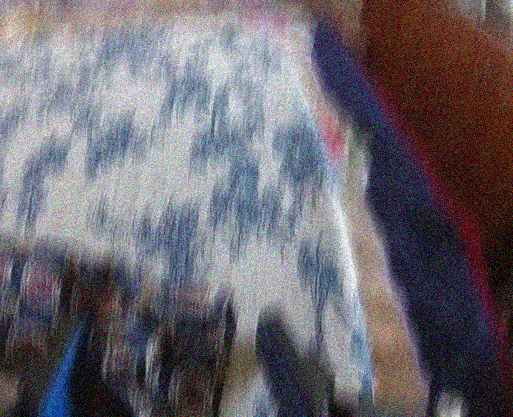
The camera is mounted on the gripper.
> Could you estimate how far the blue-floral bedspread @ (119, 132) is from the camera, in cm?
18.6 centimetres
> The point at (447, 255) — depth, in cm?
55.8 centimetres
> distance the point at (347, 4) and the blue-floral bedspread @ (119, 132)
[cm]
220.5 centimetres
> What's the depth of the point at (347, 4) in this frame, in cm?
195.8 centimetres
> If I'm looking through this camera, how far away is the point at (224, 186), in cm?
16.5 centimetres
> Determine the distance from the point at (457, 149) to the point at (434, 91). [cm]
27.8 centimetres
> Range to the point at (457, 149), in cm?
129.2 centimetres
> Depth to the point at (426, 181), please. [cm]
67.9 centimetres
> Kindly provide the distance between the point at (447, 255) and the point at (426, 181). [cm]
17.2 centimetres
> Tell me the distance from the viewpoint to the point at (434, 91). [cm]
140.9 centimetres
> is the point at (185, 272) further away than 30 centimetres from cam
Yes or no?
No
